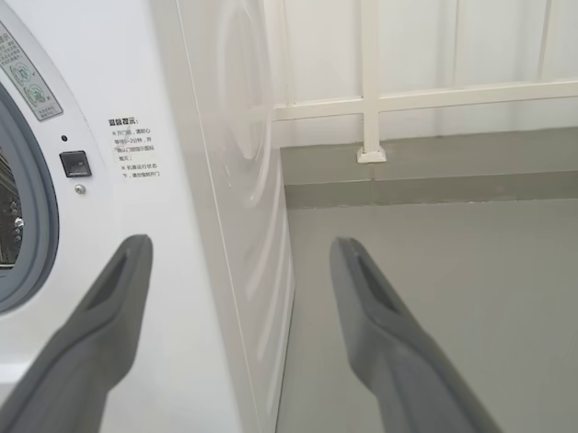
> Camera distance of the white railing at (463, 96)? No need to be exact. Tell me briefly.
About 1.06 m from the camera.
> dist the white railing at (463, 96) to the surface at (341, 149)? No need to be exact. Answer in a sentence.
My estimate is 0.31 m.
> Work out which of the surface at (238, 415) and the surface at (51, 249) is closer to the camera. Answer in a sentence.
The surface at (51, 249) sits closer.
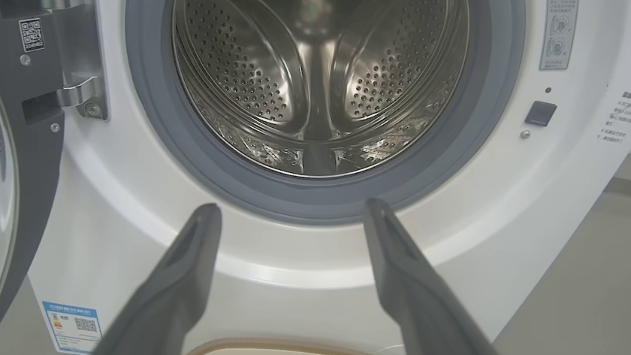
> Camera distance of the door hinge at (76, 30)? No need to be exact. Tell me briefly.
About 0.25 m from the camera.
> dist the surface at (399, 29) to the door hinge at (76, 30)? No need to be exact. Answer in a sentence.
My estimate is 0.44 m.
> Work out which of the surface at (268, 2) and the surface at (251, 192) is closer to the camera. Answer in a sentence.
The surface at (251, 192) sits closer.
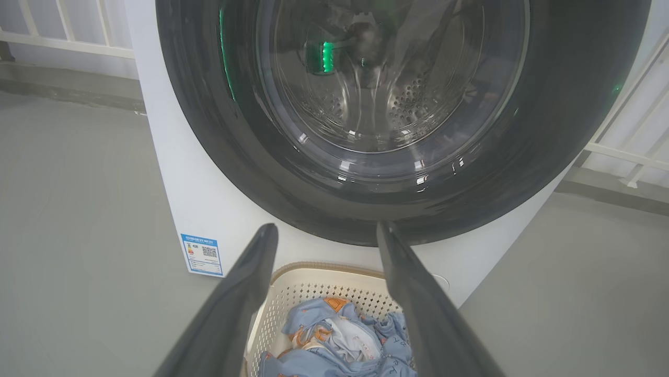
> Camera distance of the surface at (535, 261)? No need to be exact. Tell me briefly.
About 0.73 m from the camera.
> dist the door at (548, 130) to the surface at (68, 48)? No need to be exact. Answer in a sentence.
My estimate is 1.54 m.
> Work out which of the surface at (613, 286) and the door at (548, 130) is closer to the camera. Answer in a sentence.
The door at (548, 130) sits closer.
